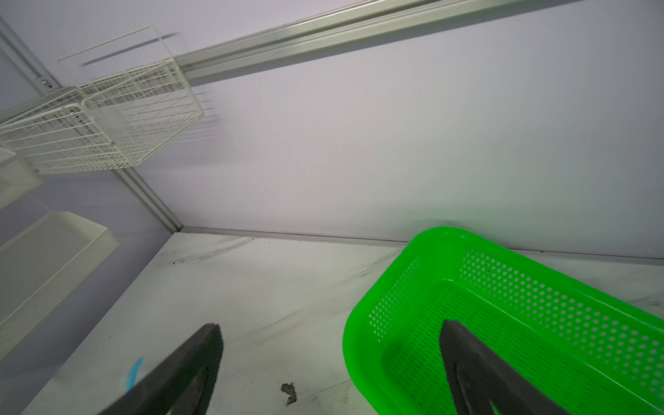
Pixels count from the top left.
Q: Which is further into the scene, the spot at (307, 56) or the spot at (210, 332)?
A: The spot at (307, 56).
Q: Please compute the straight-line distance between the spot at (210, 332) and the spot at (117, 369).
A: 588 millimeters.
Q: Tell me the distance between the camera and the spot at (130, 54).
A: 401 millimeters.
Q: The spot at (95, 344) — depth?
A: 513 millimeters.
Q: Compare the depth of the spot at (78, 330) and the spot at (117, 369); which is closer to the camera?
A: The spot at (117, 369).
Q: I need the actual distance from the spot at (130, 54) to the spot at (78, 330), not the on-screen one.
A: 593 millimeters.
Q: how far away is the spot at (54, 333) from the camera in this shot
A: 511 millimeters.
